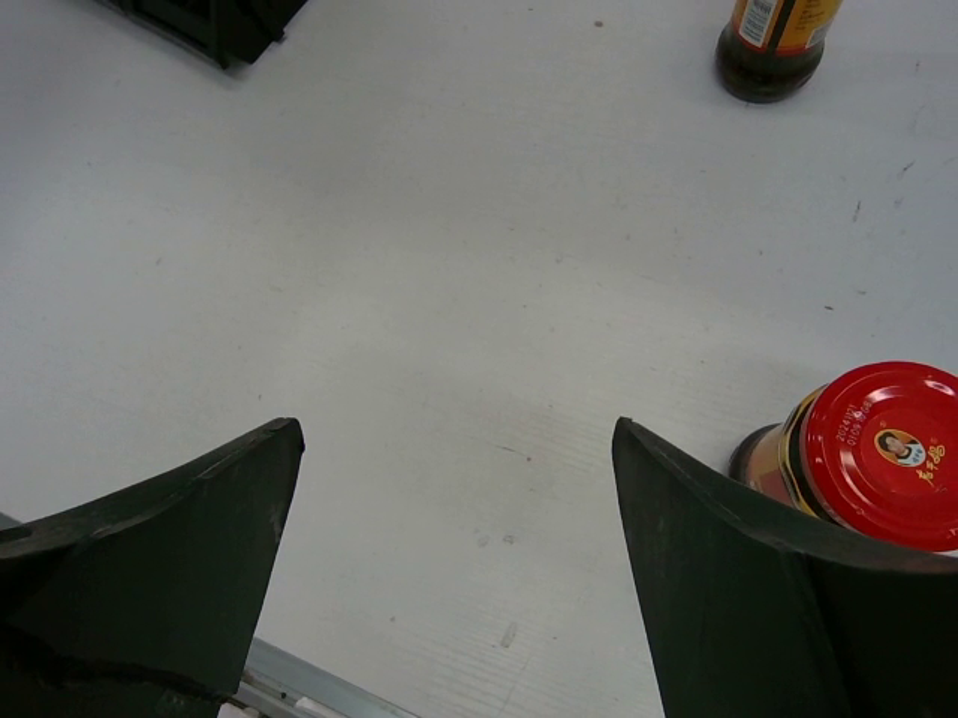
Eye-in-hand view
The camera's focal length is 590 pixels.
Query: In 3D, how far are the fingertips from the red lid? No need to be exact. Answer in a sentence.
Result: I estimate 15cm.
